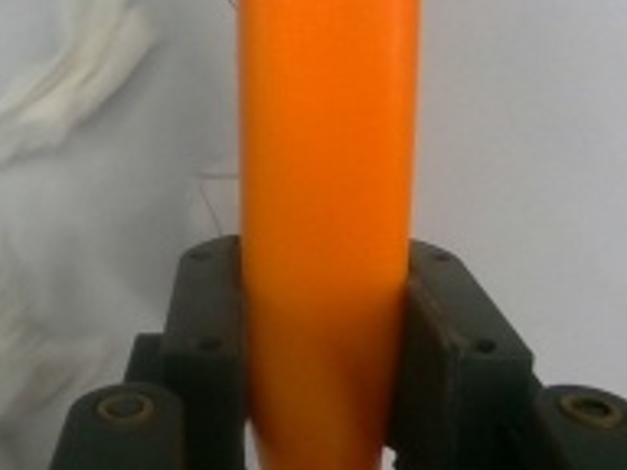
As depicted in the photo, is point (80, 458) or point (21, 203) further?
point (21, 203)

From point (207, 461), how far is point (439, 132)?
0.481 feet

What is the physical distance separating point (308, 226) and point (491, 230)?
12.8 cm

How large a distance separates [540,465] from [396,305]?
0.028 metres

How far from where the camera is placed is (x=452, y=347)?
0.078 meters

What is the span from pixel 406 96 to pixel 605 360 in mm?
147

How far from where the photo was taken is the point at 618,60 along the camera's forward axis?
218mm

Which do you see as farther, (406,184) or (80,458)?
(406,184)

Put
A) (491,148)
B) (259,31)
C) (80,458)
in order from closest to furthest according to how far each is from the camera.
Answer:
(80,458) → (259,31) → (491,148)

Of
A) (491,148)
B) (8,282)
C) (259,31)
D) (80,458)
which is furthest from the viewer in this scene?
(491,148)

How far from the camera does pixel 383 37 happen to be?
0.083m

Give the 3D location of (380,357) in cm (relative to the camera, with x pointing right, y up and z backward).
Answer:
(0.8, -1.6, -9.2)

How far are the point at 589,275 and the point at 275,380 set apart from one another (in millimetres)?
143

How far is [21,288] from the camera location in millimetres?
179

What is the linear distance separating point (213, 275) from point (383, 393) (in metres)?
0.027

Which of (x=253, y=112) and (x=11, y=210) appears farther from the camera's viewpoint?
(x=11, y=210)

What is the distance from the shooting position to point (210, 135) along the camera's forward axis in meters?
0.193

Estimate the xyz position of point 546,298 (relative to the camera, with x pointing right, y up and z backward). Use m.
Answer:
(0.064, -0.018, -0.204)

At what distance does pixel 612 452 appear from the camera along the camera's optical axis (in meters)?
0.067

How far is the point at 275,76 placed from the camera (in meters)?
0.083

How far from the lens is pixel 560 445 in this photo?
68mm

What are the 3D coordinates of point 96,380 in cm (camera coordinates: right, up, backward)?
(-5.7, -3.8, -17.9)

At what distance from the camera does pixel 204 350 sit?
0.077 m
